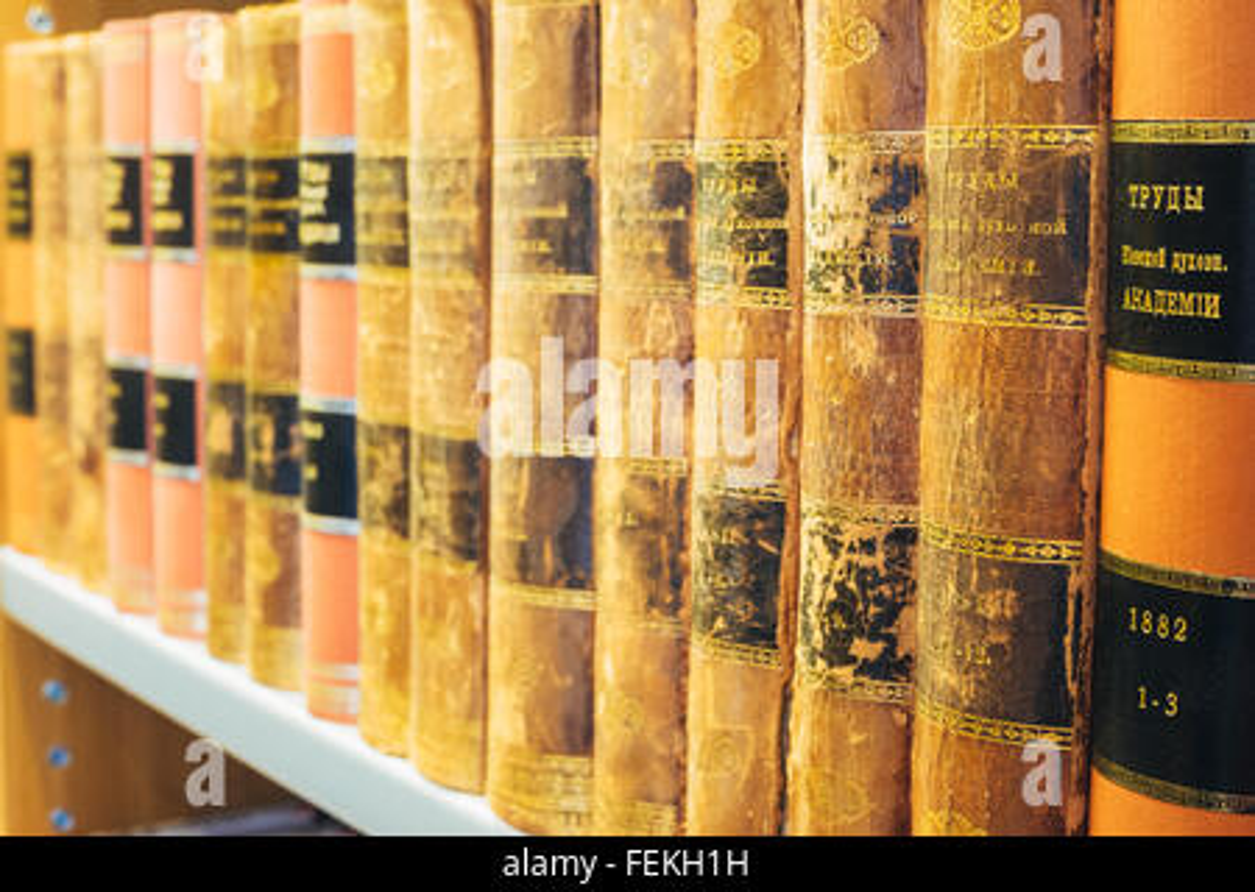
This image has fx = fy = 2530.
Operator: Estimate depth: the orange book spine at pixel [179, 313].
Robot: roughly 92.7 centimetres
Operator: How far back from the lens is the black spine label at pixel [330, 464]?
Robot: roughly 83.6 centimetres
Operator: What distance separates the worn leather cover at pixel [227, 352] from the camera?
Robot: roughly 90.0 centimetres
